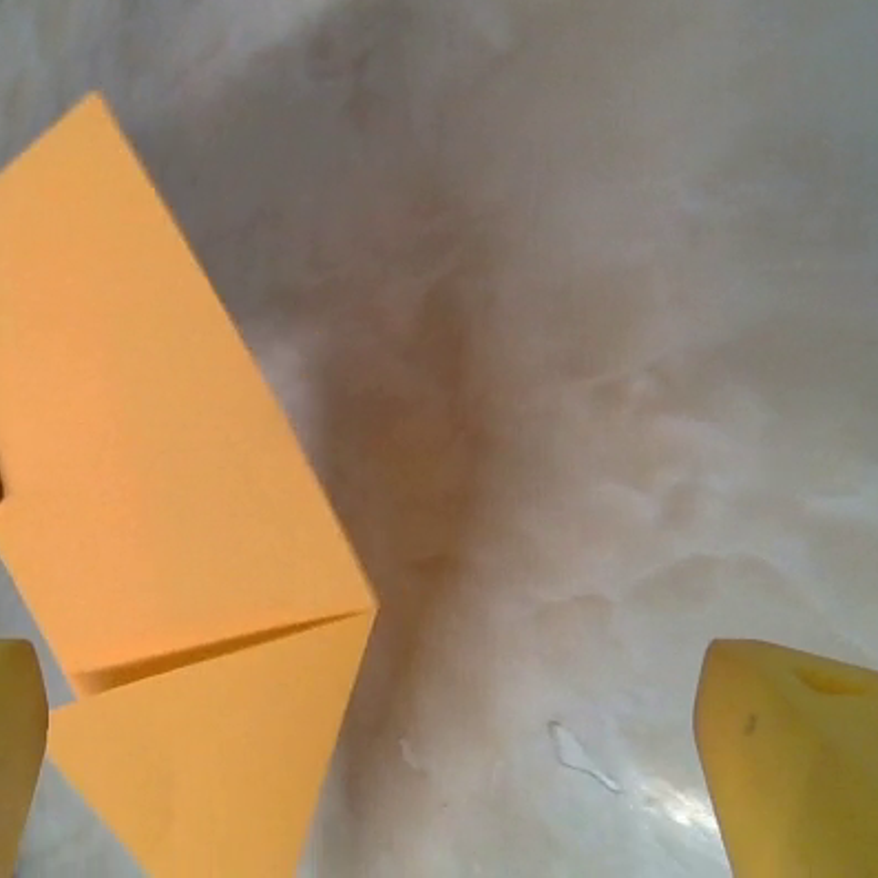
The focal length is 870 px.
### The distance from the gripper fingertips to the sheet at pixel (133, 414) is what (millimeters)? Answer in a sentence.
The separation between the fingertips and the sheet at pixel (133, 414) measures 86 millimeters.

